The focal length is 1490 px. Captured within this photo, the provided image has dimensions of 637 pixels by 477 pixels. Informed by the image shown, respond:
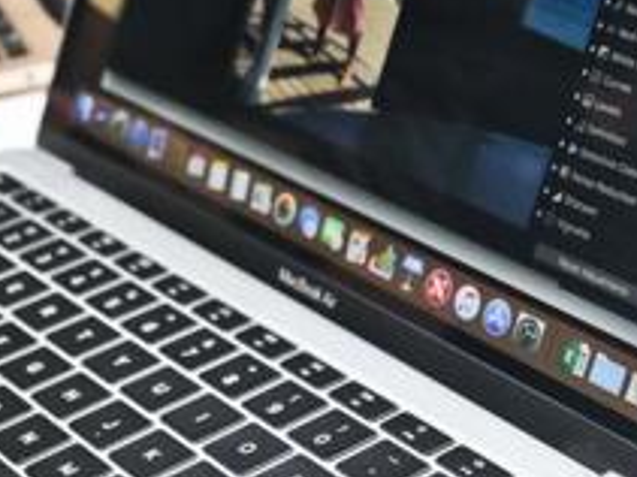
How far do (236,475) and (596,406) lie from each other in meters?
0.10

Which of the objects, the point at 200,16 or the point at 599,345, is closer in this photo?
the point at 599,345

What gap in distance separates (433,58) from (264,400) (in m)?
0.12

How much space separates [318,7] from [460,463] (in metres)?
0.18

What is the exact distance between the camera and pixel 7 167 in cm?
60

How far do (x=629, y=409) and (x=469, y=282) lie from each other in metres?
0.06

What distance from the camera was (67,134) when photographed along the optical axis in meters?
0.60

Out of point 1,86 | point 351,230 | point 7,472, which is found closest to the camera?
point 7,472

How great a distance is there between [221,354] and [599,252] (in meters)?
0.12

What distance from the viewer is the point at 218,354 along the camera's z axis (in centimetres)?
47

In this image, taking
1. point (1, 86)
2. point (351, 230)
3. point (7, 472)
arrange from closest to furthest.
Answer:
point (7, 472), point (351, 230), point (1, 86)

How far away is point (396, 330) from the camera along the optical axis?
48 cm

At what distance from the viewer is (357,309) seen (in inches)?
19.4

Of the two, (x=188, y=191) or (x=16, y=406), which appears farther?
(x=188, y=191)

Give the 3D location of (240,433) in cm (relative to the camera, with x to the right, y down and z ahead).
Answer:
(-2, 6, 44)

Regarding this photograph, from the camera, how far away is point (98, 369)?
0.46 meters

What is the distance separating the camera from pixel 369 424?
0.44m

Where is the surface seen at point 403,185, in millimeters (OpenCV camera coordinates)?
(27, -17, 490)

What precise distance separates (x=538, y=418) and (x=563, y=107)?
0.09m

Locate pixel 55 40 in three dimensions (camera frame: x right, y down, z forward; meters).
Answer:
(-0.13, -0.10, 0.71)

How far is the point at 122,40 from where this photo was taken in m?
0.59

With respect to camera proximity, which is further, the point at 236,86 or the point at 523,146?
the point at 236,86

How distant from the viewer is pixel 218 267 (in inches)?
20.8
